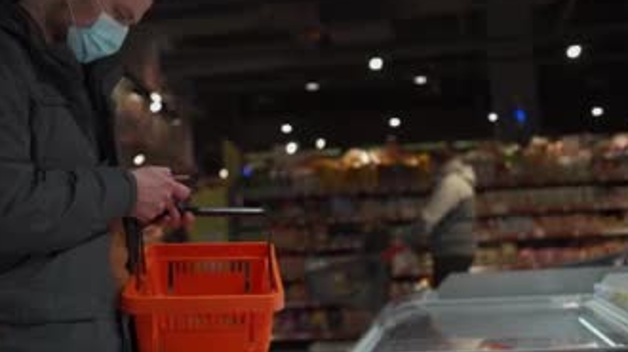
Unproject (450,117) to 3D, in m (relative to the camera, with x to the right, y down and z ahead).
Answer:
(3.12, -1.36, 19.91)

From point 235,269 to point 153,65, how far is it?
30.3 feet

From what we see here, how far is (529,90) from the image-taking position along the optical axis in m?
13.3

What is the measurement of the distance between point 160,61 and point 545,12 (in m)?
6.17

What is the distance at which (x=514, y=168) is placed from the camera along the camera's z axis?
9.73 meters

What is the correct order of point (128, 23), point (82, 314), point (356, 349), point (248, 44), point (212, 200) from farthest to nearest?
point (248, 44) > point (212, 200) > point (356, 349) > point (128, 23) > point (82, 314)

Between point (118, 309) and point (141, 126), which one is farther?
point (141, 126)

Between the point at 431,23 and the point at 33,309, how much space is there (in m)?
13.8

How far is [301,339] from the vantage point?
31.3 ft

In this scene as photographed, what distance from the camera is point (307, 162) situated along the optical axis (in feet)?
33.2

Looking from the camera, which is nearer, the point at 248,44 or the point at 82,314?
the point at 82,314

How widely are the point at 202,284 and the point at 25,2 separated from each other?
69cm

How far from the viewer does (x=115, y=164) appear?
1775 millimetres

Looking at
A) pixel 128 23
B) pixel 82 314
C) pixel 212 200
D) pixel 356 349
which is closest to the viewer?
pixel 82 314

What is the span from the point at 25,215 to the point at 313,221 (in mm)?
8429

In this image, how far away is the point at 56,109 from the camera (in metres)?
1.59

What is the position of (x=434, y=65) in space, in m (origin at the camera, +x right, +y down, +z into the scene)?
(2.09, -1.92, 14.99)

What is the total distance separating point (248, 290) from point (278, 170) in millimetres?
8266

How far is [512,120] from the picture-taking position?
43.7ft

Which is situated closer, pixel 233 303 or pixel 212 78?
pixel 233 303

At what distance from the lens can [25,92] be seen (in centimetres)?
153

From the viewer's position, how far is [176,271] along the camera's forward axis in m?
1.85

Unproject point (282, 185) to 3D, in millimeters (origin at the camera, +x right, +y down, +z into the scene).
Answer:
(-364, 109, 9926)
